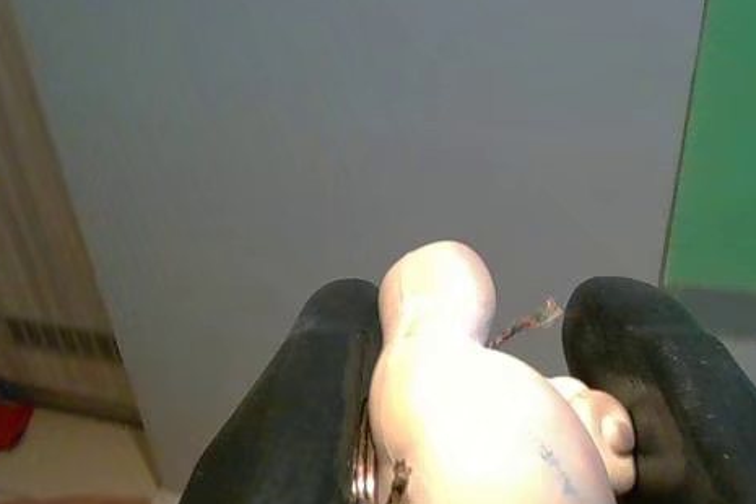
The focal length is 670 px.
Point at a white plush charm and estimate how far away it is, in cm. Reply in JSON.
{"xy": [509, 457], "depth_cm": 6.1}
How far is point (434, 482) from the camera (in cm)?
6.1
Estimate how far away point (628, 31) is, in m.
0.486
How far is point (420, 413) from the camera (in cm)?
6.5
